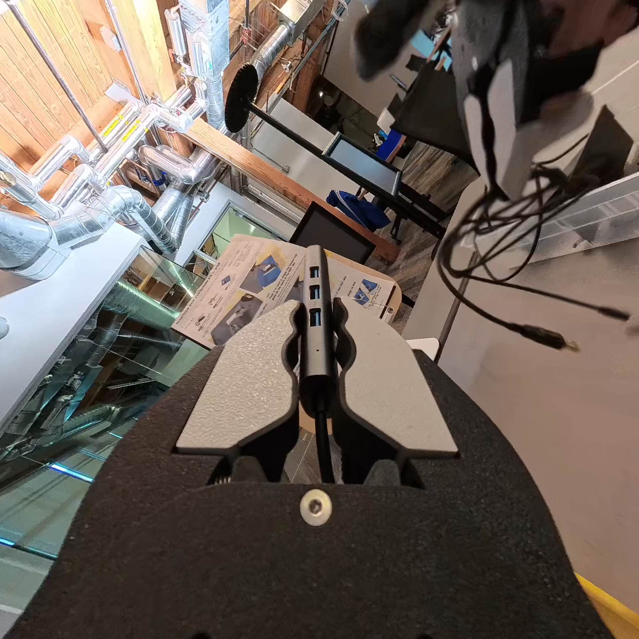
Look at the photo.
[INFO] the dark hub at <317, 311> depth estimate: 12.4 cm.
[INFO] far object the spot at <256, 305> vs the spot at <367, 415>: The spot at <256, 305>.
[INFO] range to the spot at <55, 633>: 3.6 cm.
[INFO] shallower of the spot at <282, 176> and the spot at <508, 250>: The spot at <508, 250>.
[INFO] the spot at <476, 418> depth from viewpoint: 7.1 cm.
